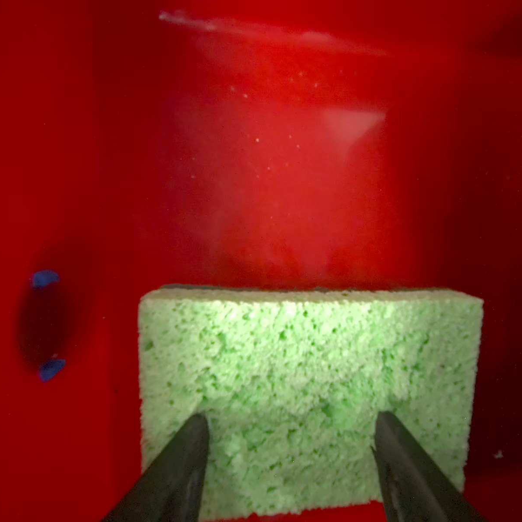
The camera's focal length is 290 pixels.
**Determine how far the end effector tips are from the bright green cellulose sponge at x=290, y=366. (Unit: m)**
approximately 0.022m

